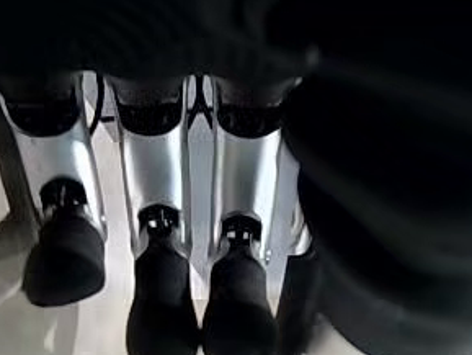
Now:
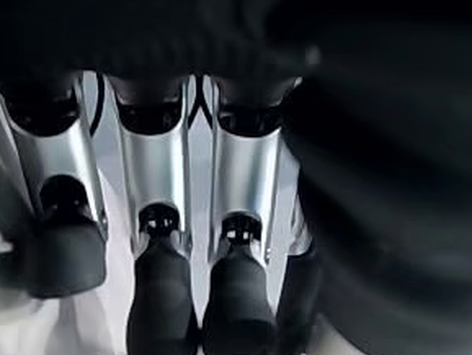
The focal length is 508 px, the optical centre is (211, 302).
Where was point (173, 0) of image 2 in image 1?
on the gripper
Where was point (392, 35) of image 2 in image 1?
on the gripper
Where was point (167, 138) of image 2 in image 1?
on the gripper
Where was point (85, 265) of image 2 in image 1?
on the gripper
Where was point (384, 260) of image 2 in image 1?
on the gripper
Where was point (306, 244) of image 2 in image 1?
on the gripper
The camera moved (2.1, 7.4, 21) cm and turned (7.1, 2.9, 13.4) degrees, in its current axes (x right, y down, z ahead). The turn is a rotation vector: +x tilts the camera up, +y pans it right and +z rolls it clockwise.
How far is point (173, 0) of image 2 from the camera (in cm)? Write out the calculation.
Same point in image 1: it moves with the camera, so can't triangulate
Depth ~ 6.6 cm
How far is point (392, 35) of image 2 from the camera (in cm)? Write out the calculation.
Same point in image 1: it moves with the camera, so can't triangulate
Depth ~ 5.0 cm
